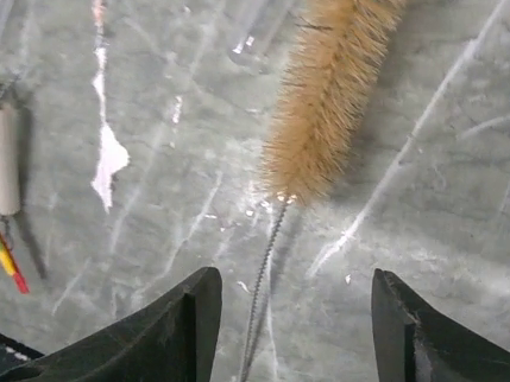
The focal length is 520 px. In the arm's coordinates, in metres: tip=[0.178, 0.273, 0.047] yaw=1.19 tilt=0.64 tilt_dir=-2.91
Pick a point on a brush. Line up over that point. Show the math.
Brush: at (338, 55)
Where the gripper would land: (344, 235)
Gap right in the image: about 0.002 m
Gap up in the image: about 0.061 m
Image right, in the arm's axes = (cos(yaw), sin(yaw)) = (cos(1.19), sin(1.19)) = (0.372, 0.928)
Image up, in the arm's axes = (-sin(yaw), cos(yaw)) = (-0.928, 0.372)
Move = gap right * image right + gap up * image up = 0.002 * (0.372, 0.928) + 0.061 * (-0.928, 0.372) = (-0.056, 0.025) m
Target = tip + move = (0.178, 0.273) + (-0.056, 0.025) = (0.122, 0.298) m
Length of the move = sqrt((-0.056)^2 + 0.025^2) = 0.061 m
Lined up before moving (within 0.02 m)? 0.061 >= 0.02, so no
